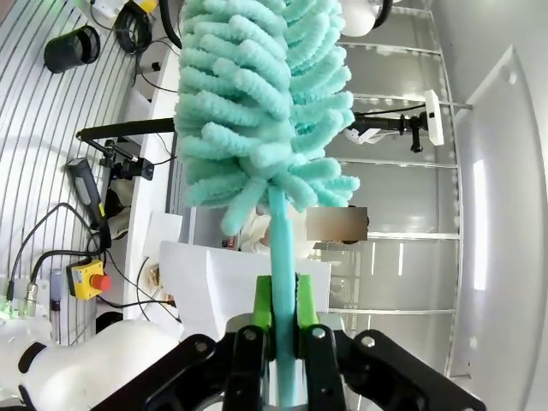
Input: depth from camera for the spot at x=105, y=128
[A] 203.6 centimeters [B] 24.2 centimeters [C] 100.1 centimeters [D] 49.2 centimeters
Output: [D]
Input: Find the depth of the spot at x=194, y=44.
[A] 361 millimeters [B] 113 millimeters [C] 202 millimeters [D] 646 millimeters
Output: [B]
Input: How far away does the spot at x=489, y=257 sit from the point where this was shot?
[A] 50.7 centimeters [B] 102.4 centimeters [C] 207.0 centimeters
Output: [C]
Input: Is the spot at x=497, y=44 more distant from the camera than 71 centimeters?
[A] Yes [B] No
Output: [A]
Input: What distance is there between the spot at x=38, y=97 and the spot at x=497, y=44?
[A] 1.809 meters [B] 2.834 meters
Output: [B]
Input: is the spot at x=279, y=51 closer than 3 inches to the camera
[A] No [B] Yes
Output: [A]
